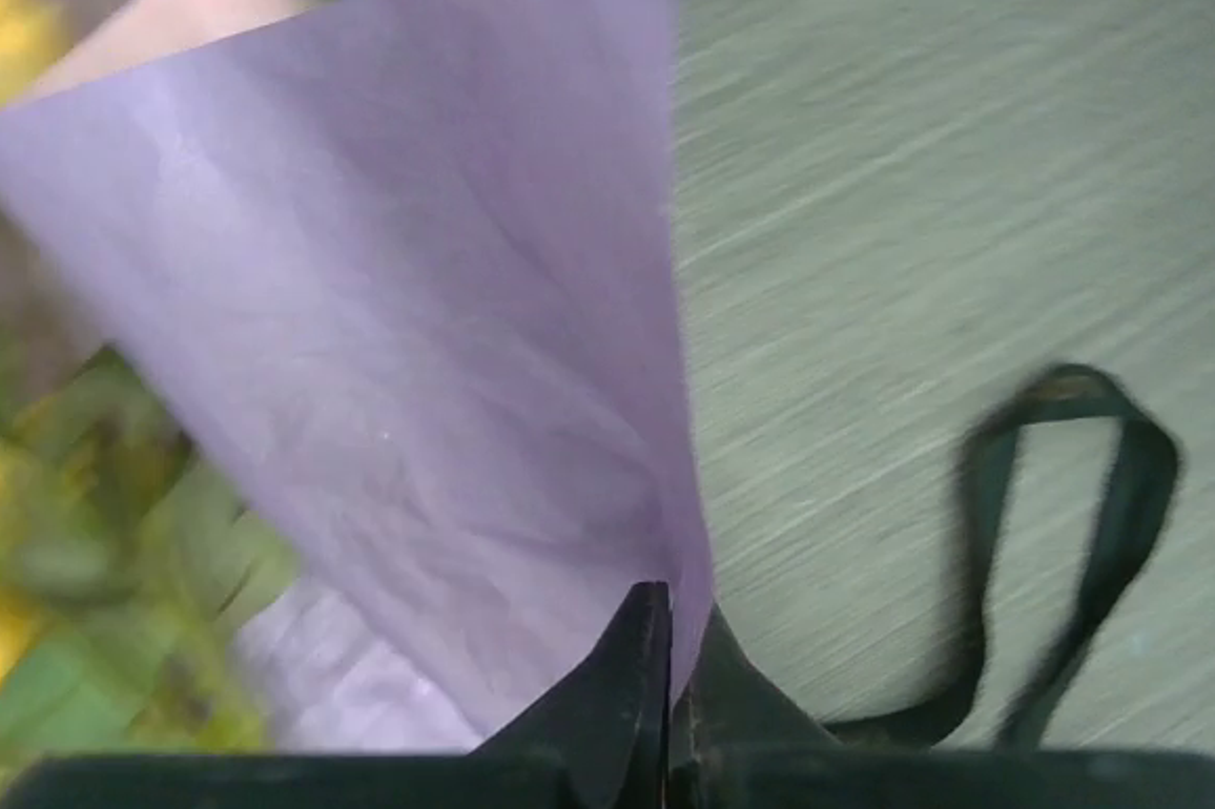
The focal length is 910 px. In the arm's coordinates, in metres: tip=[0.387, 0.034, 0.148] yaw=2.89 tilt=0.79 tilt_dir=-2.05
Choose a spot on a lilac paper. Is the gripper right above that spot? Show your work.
Lilac paper: pixel (345, 202)
Going straight down, the gripper lands at: (598, 534)
Error right in the image ≈ -0.058 m
Error up in the image ≈ 0.079 m
Image right, in the arm's axes = (cos(yaw), sin(yaw)) = (cos(2.89), sin(2.89)) = (-0.969, 0.249)
Image up, in the arm's axes = (-sin(yaw), cos(yaw)) = (-0.249, -0.969)
Move = error right × image right + error up × image up = -0.058 × (-0.969, 0.249) + 0.079 × (-0.249, -0.969) = (0.037, -0.091) m
Target = tip + move = (0.387, 0.034) + (0.037, -0.091) = (0.424, -0.057) m
Length of the move = √(0.037² + (-0.091)²) = 0.098 m
Lined up (within 0.02 m)? 0.098 ≥ 0.02, so no
